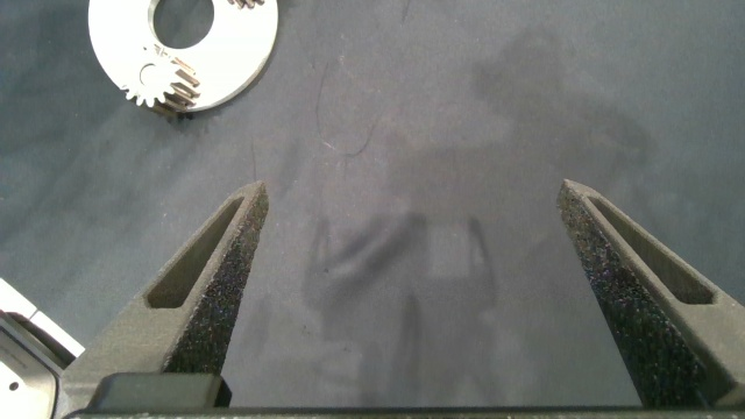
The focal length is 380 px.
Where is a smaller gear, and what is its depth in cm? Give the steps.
Location: (164, 83)
Edges: (136, 68), (193, 102)
Size in the image = sqrt((193 - 136)^2 + (102 - 68)^2) = 66 px
True size: about 4.7 cm
Depth = focal length * true size / size in the image = 380 * 4.7 / 66 = 27.1 cm
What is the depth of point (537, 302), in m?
0.260
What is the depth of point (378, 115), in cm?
27.1
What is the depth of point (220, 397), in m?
0.064
